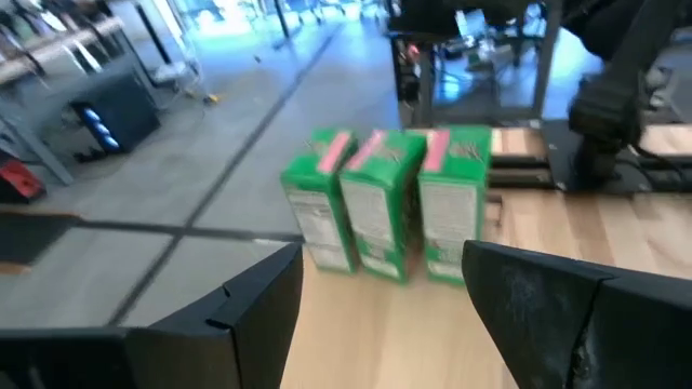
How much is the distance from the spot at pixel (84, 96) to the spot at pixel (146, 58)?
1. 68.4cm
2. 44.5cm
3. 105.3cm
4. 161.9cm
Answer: 4
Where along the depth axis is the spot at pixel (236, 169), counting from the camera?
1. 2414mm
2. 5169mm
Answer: 1
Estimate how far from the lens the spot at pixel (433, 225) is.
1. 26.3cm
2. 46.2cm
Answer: 1
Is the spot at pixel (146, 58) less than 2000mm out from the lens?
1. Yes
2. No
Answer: 2
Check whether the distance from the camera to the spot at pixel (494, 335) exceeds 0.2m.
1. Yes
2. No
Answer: 2
